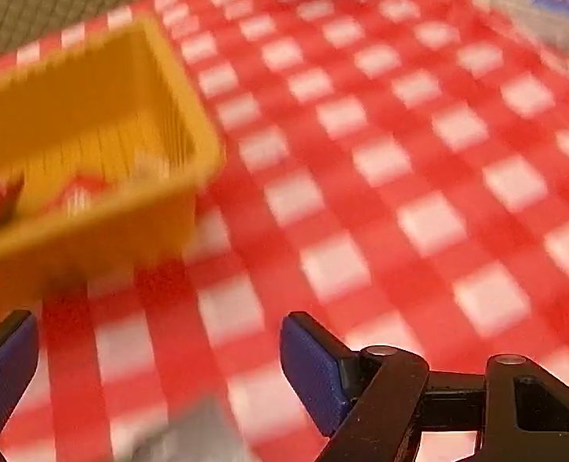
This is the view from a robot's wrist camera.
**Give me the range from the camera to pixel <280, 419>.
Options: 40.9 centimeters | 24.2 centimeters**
24.2 centimeters

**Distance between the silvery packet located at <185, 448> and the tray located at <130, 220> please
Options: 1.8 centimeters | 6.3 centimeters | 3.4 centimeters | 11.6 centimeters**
11.6 centimeters

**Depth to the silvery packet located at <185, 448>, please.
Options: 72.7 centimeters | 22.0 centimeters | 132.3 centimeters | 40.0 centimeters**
22.0 centimeters

